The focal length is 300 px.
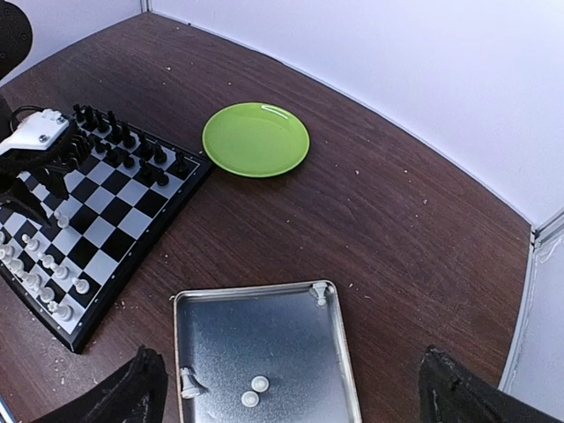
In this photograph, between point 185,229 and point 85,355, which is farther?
point 185,229

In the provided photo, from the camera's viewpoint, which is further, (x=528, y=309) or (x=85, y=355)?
(x=528, y=309)

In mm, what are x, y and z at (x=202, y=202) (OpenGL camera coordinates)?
(-103, 9, -359)

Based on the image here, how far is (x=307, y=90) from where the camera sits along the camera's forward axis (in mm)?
523

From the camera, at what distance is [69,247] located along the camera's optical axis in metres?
0.28

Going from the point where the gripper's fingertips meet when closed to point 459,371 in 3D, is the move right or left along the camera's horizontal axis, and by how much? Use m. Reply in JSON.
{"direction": "right", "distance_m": 0.049}

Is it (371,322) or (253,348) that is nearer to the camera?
(253,348)

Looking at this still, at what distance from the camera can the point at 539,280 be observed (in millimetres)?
392

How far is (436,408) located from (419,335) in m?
0.26

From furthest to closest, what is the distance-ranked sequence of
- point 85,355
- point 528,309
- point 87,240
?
point 528,309, point 87,240, point 85,355

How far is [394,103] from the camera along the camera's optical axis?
513mm

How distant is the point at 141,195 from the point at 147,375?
290 mm

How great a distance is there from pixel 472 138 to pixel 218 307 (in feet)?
1.60

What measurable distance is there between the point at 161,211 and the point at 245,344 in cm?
17.3

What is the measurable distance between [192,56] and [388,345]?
615 millimetres

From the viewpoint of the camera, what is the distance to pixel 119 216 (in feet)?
1.02

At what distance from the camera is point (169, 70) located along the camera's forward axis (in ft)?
1.68

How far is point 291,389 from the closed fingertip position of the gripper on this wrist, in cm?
20.2

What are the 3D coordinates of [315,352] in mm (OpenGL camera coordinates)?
(29, -144, -279)

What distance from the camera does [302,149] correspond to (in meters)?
0.41

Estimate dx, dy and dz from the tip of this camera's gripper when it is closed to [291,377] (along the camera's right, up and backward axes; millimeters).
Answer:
(3, -110, -169)

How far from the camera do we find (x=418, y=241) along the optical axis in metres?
0.37

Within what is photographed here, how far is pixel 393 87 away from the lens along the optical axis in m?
0.49

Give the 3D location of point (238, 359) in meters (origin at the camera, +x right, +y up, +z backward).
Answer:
(-0.047, -0.147, -0.264)

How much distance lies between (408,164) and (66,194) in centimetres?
48.2

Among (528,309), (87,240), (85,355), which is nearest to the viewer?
(85,355)

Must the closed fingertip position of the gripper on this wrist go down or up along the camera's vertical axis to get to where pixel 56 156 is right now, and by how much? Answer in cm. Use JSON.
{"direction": "up", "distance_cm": 9.5}
